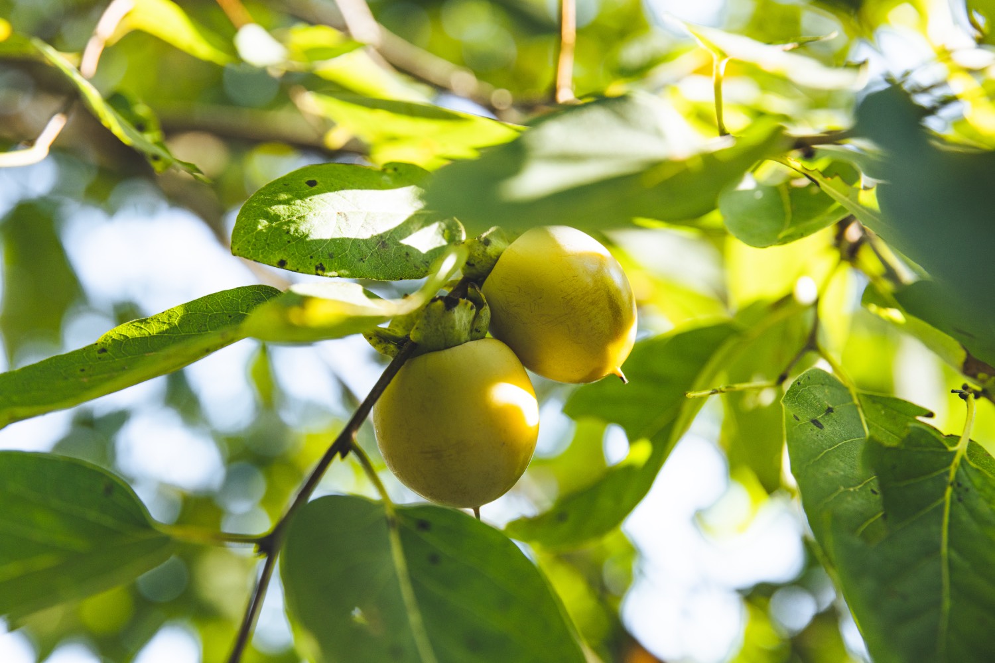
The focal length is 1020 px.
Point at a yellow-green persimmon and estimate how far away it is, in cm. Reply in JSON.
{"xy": [460, 423], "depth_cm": 26.9}
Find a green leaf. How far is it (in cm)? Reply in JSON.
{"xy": [598, 169], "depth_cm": 20.7}
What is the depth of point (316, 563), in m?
0.268
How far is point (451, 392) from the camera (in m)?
0.270
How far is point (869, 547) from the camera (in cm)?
26.1
